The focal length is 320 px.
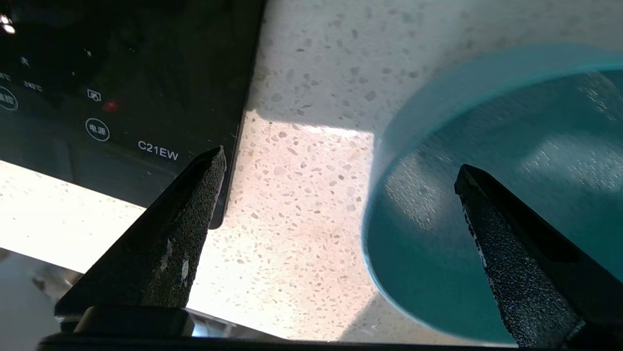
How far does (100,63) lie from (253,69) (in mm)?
66

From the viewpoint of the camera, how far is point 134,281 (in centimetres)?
6.3

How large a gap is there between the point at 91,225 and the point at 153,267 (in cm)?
16.5

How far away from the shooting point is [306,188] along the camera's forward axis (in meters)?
0.16

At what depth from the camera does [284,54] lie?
126 mm

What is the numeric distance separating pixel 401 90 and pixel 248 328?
0.21 metres

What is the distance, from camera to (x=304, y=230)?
0.587ft

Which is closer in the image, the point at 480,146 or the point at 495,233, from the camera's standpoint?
the point at 495,233

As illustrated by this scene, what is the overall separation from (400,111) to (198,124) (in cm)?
8.9

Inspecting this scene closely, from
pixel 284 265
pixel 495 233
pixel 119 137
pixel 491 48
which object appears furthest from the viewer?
pixel 284 265

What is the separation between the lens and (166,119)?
0.14 m

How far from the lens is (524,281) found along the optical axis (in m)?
0.07

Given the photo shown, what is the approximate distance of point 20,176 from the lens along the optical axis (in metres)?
0.18

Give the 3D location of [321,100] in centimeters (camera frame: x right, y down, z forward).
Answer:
(0.3, -3.3, 13.4)

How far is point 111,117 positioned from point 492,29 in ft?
0.54

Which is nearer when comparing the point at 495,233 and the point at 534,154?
the point at 495,233

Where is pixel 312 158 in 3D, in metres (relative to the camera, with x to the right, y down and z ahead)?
(0.000, -0.010, 0.152)

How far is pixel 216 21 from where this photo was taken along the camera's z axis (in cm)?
12.0

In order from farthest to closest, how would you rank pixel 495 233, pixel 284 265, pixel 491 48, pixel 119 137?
pixel 284 265, pixel 119 137, pixel 491 48, pixel 495 233

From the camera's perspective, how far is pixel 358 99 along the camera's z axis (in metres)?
0.13

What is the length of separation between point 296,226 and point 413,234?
0.06 metres

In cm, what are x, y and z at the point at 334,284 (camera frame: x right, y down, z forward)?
(1.4, 6.7, 20.2)

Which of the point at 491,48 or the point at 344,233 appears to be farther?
the point at 344,233
